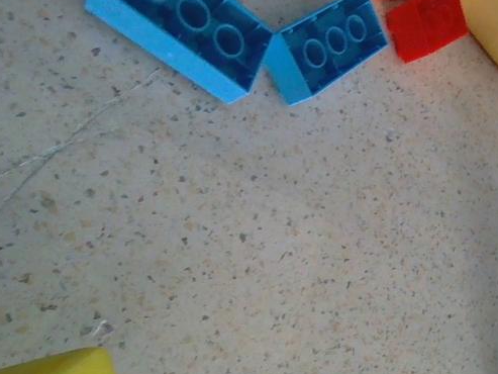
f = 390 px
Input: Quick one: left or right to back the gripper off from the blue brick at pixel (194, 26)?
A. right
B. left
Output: A
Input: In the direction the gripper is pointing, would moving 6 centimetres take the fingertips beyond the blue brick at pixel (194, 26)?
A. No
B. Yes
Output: A
